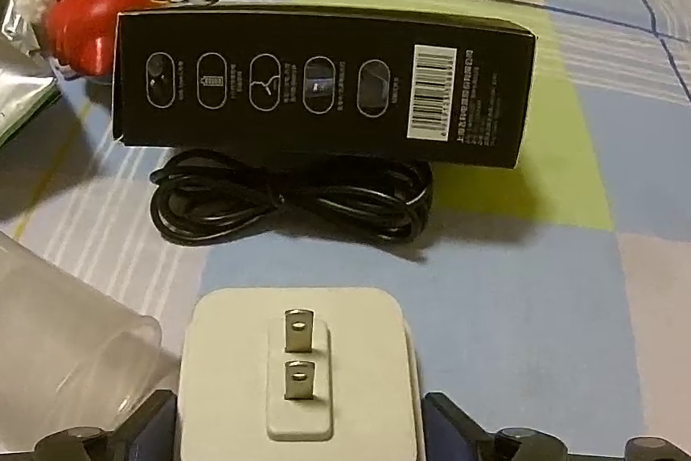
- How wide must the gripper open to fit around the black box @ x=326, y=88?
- 4.3 centimeters
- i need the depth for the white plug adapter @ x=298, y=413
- 12.0 centimeters
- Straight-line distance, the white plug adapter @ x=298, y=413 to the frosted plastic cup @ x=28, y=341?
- 8.3 centimeters
